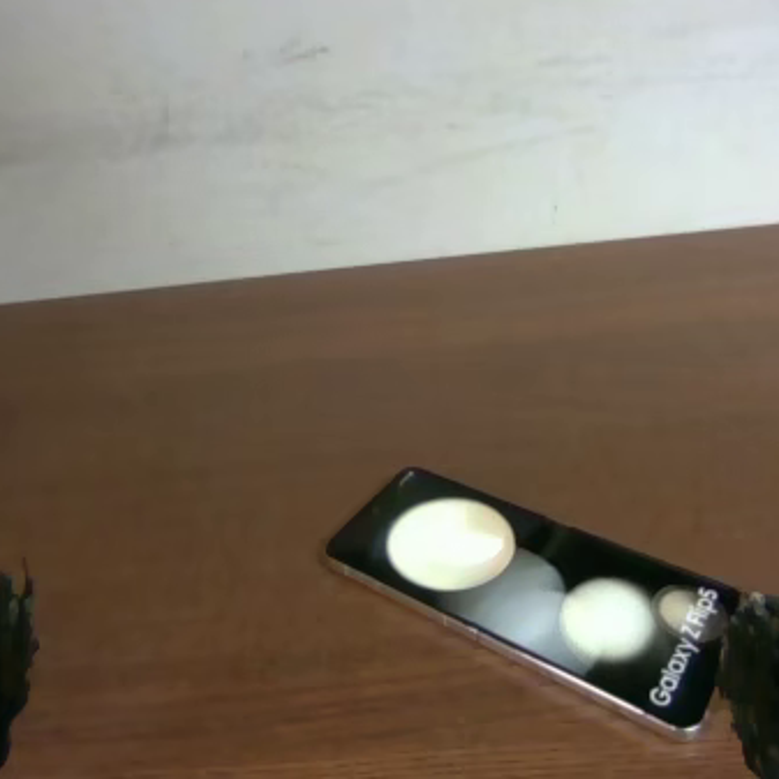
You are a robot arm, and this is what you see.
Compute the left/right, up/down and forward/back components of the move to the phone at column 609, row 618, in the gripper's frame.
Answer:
Right by 8.5 cm / down by 14.7 cm / forward by 15.0 cm.
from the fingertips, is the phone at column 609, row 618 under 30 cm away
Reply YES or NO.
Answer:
YES.
